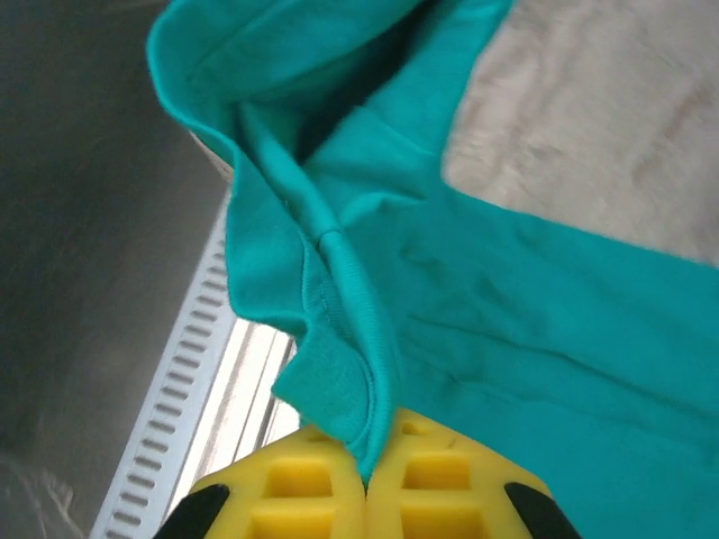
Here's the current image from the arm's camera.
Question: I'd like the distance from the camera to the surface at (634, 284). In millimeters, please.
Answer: Around 305 mm.

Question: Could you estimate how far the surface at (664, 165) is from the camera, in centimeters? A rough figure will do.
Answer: Around 34 cm.

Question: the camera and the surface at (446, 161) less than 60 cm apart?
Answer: Yes.

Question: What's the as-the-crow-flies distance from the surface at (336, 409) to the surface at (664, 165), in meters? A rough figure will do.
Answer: Around 0.38 m.

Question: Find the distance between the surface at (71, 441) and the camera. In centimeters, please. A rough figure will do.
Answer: Around 28 cm.

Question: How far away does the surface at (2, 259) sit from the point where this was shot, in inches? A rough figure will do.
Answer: Around 12 in.

